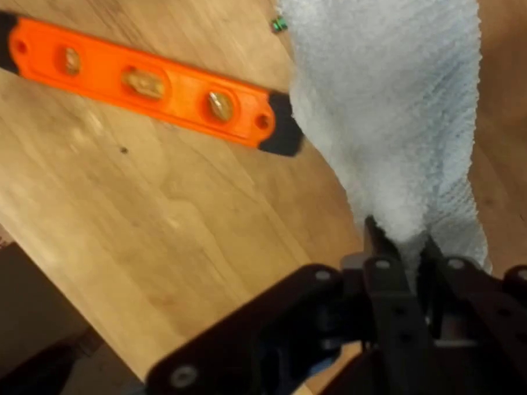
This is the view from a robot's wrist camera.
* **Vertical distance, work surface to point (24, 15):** 0 millimetres.
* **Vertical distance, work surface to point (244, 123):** 16 millimetres.
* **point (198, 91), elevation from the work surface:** 16 millimetres.
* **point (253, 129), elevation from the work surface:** 16 millimetres.
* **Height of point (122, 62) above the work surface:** 16 millimetres.
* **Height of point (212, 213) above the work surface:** 0 millimetres.
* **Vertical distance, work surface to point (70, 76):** 16 millimetres.
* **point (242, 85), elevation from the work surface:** 15 millimetres.
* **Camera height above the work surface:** 296 millimetres.
